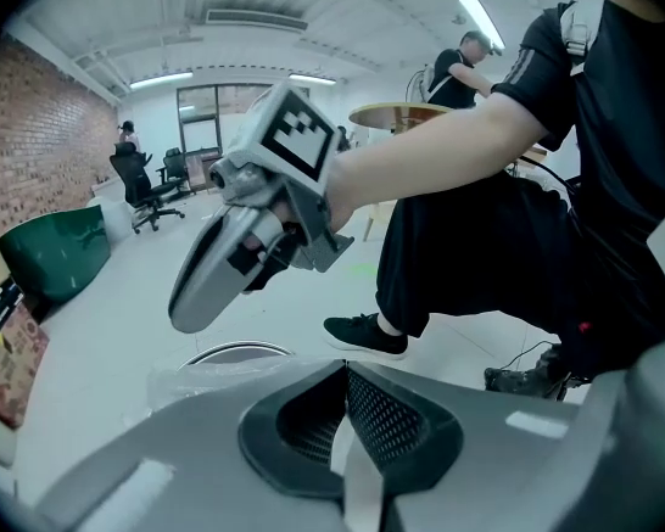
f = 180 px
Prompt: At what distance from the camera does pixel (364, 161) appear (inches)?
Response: Depth: 7 in.

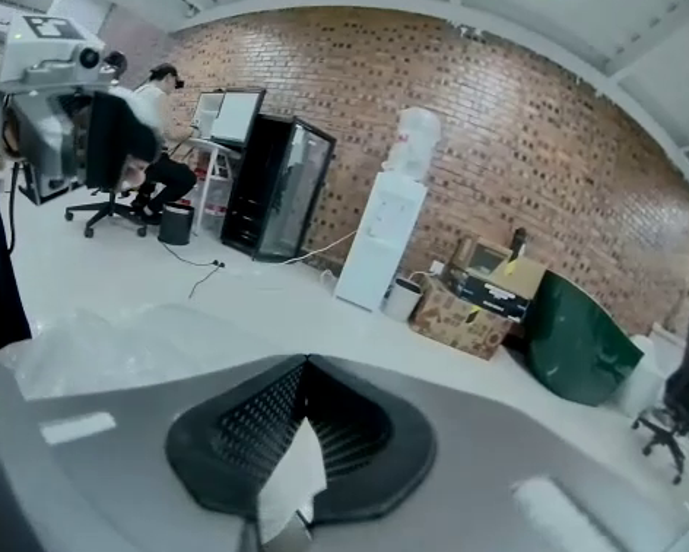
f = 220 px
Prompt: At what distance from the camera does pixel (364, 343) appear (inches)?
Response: Depth: 44 in.

